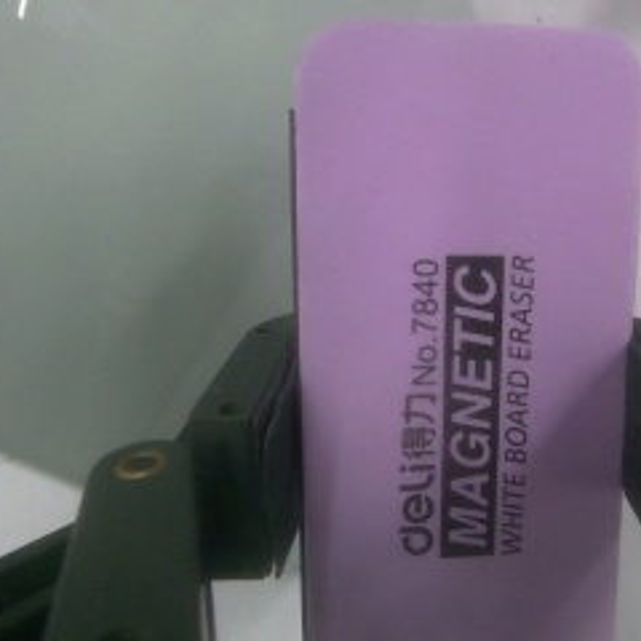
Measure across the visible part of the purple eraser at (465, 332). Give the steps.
Actual size ≈ 4.8 cm
Edges: (300, 332), (628, 332)
Size in pixels = 628 - 300 = 328 px
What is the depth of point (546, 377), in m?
0.08
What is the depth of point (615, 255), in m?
0.08
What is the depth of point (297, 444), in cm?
8.6
